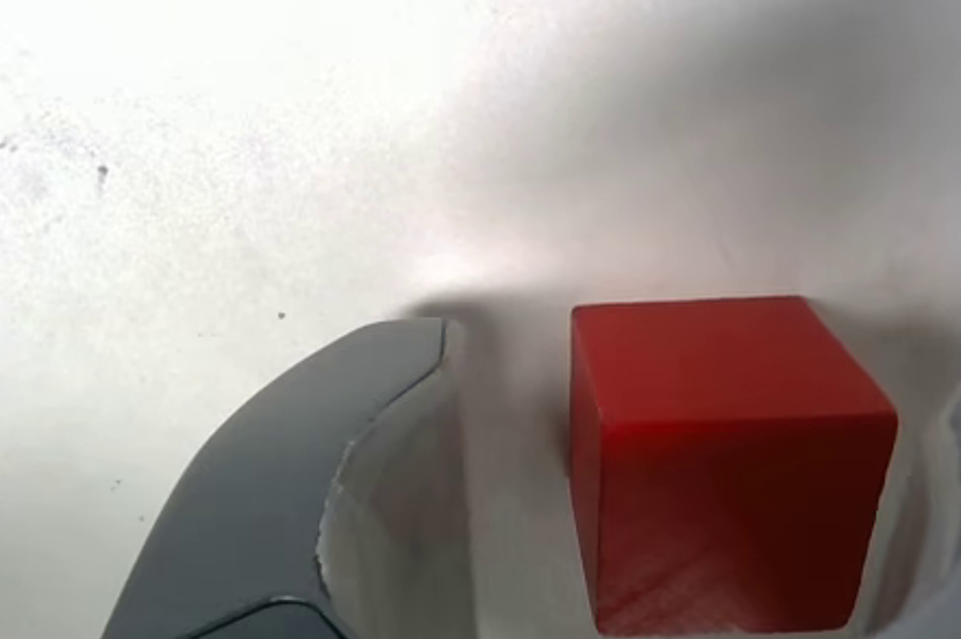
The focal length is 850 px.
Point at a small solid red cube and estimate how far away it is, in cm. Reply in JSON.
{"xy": [731, 437], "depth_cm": 11.4}
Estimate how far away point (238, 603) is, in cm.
7.6
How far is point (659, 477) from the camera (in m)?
0.117
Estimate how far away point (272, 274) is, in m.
0.145
